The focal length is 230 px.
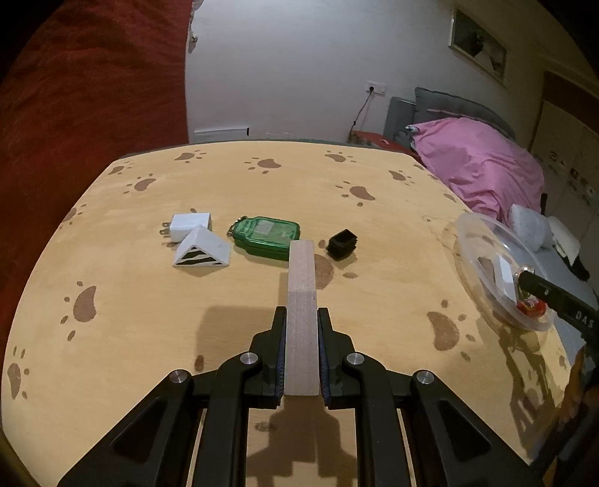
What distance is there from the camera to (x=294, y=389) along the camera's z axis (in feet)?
0.276

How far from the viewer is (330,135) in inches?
63.55

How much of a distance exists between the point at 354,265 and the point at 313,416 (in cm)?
15.2

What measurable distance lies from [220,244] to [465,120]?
6.642ft

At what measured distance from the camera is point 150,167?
35.2 cm

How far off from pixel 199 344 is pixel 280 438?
0.091 meters

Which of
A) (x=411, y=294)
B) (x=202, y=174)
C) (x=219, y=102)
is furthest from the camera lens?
(x=219, y=102)

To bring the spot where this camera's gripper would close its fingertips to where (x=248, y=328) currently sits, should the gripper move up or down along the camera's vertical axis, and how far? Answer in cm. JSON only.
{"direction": "down", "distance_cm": 2.3}

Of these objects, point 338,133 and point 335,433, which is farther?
point 338,133

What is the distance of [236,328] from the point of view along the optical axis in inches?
6.71

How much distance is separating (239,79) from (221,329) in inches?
65.11

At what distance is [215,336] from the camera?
16.3cm

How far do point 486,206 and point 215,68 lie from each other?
1.845 meters

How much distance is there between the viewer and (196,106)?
1.254 meters

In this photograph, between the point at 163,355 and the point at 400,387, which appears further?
the point at 163,355

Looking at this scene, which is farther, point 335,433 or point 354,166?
point 354,166

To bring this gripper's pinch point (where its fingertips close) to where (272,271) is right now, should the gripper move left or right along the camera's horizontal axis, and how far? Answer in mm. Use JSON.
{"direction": "left", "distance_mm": 26}

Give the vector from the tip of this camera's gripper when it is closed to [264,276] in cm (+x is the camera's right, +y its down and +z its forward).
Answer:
(-3.3, -1.4, 8.0)

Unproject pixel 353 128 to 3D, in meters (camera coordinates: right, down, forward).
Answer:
(0.417, -0.998, 1.604)

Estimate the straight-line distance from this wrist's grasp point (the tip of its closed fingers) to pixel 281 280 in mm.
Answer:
82

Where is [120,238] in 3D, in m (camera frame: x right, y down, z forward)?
(-0.221, -0.020, 0.221)

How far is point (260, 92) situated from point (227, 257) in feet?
5.171

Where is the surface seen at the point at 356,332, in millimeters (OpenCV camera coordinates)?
(46, 64, 180)

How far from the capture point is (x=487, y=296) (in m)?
0.195

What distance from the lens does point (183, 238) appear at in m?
0.220

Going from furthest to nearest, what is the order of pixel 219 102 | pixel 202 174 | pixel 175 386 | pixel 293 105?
pixel 293 105
pixel 219 102
pixel 202 174
pixel 175 386

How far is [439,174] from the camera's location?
1190 mm
